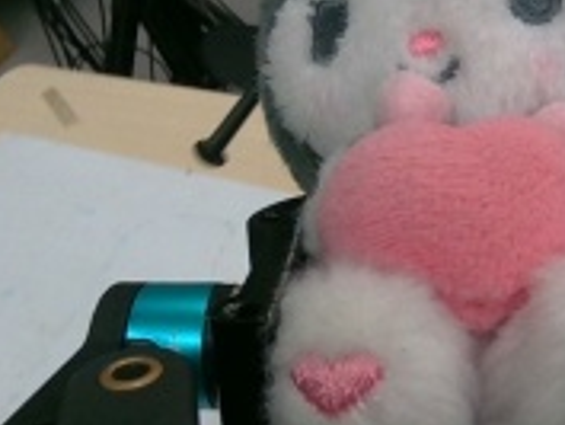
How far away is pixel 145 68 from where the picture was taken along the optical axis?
160.6 centimetres

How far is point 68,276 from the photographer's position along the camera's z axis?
0.449 m

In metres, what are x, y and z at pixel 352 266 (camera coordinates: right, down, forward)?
(0.007, 0.005, 0.069)

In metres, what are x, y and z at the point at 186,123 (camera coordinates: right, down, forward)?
(-0.065, -0.063, 0.508)

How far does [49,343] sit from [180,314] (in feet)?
1.183

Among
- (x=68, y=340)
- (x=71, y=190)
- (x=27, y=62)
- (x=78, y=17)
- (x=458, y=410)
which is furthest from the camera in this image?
(x=27, y=62)

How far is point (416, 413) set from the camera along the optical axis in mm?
61

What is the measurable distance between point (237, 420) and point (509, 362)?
3.5 centimetres

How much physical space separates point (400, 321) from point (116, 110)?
51.5 cm

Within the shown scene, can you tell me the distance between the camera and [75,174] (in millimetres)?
509

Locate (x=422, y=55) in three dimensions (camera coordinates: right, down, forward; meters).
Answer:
(0.017, -0.018, 0.080)

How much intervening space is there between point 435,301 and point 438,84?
27mm

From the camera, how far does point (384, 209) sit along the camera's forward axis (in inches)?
2.68

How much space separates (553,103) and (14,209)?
48.2 cm

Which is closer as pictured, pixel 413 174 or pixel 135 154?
pixel 413 174

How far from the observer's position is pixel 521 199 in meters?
0.065

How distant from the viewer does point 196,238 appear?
16.92 inches

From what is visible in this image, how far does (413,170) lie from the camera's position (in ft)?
0.223

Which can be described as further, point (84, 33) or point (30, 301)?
point (84, 33)

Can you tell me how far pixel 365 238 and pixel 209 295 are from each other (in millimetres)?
27

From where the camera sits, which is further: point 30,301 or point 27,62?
point 27,62

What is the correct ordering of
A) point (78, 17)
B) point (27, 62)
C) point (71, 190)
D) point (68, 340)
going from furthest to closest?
point (27, 62) > point (78, 17) > point (71, 190) > point (68, 340)

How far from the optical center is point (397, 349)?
2.48 inches
